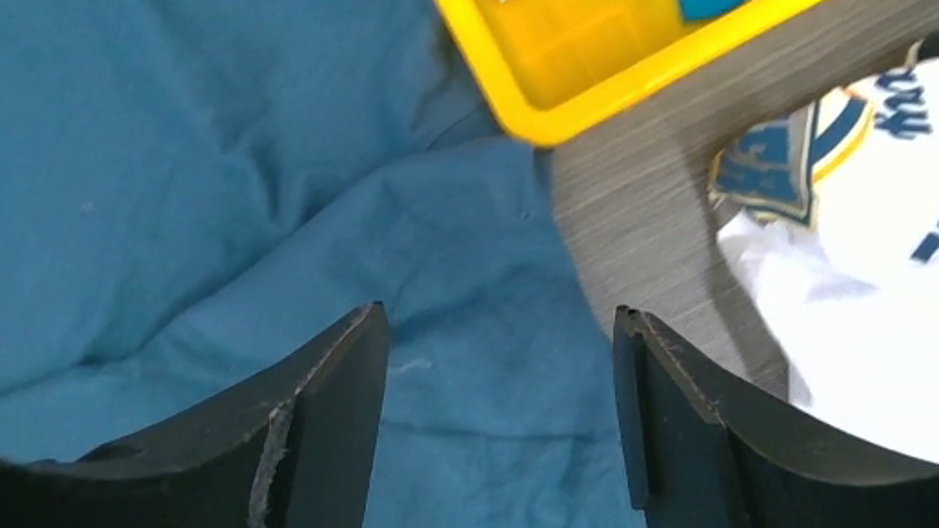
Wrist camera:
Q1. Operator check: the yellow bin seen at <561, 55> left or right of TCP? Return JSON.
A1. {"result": "right"}

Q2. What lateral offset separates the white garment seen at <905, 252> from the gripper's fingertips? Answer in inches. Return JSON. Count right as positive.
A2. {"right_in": 5.6}

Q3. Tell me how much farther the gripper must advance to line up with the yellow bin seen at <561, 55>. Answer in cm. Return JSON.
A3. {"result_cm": 19.1}

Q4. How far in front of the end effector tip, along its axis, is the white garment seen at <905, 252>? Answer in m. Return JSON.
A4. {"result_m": 0.076}

